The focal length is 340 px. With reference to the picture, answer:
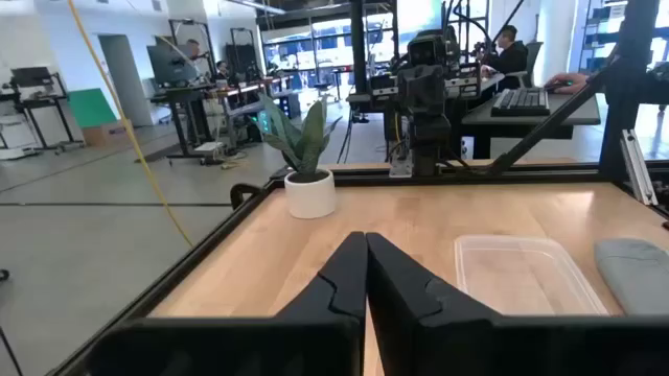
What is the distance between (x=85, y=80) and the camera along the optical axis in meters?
5.546

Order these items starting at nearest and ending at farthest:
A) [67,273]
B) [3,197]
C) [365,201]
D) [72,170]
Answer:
[365,201], [67,273], [3,197], [72,170]

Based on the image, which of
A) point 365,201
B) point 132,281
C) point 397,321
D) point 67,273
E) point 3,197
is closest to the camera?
point 397,321

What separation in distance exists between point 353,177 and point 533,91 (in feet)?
2.757

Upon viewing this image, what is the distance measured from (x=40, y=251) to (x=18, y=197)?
2.060 m

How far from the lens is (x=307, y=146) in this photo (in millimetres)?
624

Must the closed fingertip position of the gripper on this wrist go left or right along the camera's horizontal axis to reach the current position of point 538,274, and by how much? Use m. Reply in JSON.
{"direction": "right", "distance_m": 0.237}

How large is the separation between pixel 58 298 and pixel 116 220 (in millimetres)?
1156

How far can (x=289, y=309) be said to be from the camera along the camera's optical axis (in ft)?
0.202

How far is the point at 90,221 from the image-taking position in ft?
10.215

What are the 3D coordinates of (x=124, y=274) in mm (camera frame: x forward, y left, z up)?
(2213, 1402, -548)

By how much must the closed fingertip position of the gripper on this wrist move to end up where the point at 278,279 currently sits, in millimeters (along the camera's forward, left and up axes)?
(377, 94, -108)

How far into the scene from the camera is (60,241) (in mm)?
2771

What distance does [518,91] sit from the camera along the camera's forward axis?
1244 millimetres

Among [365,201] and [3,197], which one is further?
[3,197]

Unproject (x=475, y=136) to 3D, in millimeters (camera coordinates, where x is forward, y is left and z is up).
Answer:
(1063, -435, 173)

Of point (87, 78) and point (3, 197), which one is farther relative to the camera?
point (87, 78)

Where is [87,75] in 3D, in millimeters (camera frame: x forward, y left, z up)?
(5553, 4150, 1918)

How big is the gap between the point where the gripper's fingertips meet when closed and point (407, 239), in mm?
459

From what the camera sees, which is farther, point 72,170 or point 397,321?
point 72,170

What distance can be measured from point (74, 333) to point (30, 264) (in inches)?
45.99

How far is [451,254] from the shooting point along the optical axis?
1.634 feet

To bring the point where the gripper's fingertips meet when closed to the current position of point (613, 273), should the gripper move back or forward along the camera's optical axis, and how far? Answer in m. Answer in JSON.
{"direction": "forward", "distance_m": 0.284}

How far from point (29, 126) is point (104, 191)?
9.142ft

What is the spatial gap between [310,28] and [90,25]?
11.198 ft

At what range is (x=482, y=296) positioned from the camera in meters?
0.404

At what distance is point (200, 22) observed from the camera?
4.983 m
